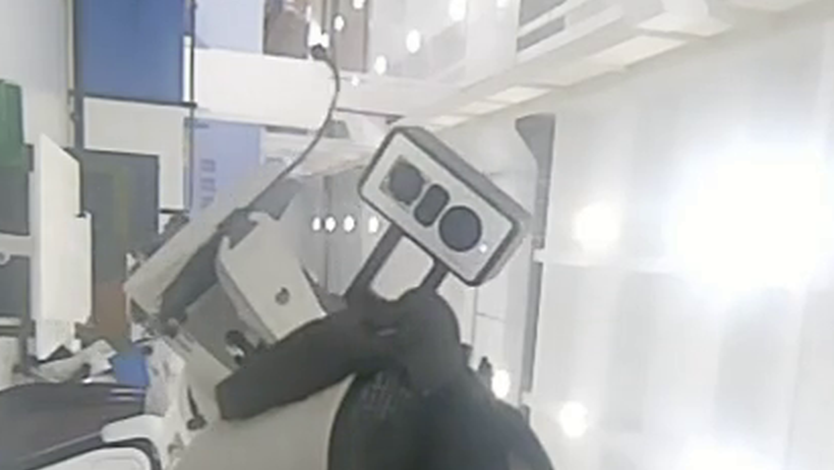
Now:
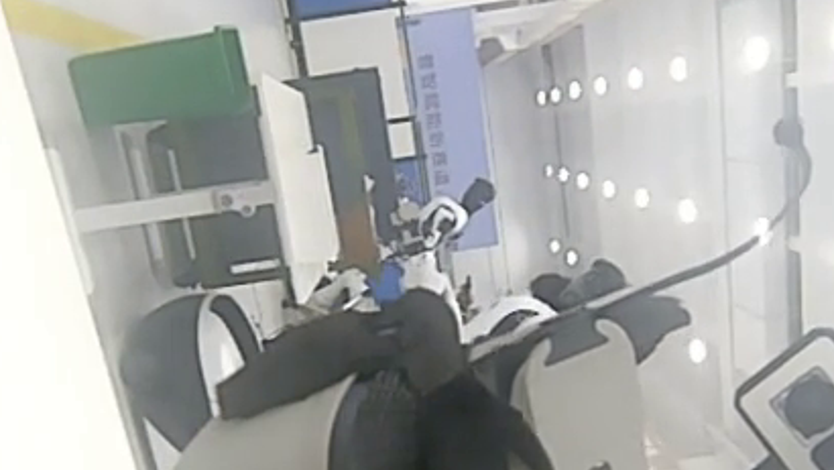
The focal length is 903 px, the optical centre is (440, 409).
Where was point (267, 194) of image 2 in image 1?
[24, 248]
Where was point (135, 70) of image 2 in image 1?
out of view
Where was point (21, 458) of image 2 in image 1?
out of view
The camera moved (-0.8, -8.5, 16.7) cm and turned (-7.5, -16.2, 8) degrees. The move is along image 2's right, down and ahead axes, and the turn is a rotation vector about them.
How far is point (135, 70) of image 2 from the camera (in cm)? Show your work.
Same point in image 1: out of view, so can't triangulate
Depth ≈ 265.5 cm
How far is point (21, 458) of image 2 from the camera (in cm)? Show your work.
Same point in image 1: out of view, so can't triangulate
Depth ≈ 61.8 cm
